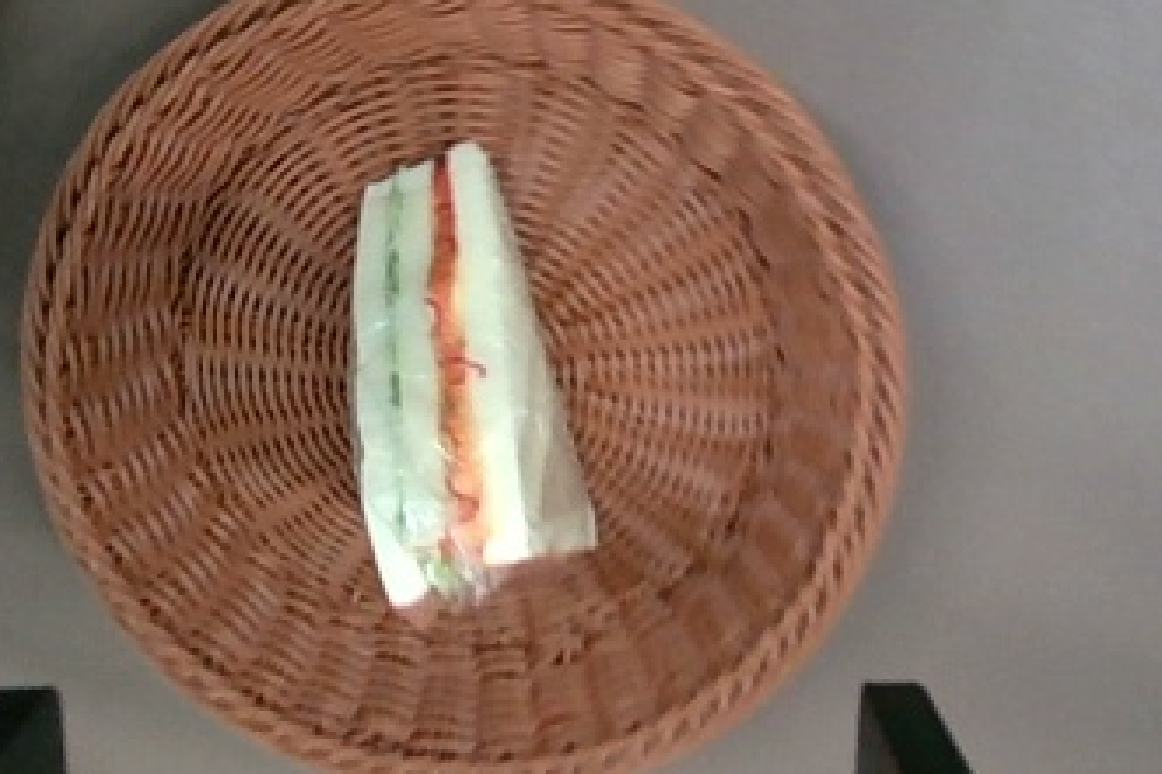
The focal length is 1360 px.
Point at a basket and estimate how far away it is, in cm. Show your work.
Position in the image: (208, 134)
Endpoints: (22, 372), (904, 372)
Apparent size = 904 − 22 = 882 px
Physical size ≈ 29.1 cm
Distance = focal length × physical size / apparent size = 1360 × 29.1 / 882 = 44.9 cm
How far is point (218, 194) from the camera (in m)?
0.48
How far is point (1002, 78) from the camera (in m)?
0.47
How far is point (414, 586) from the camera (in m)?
0.38
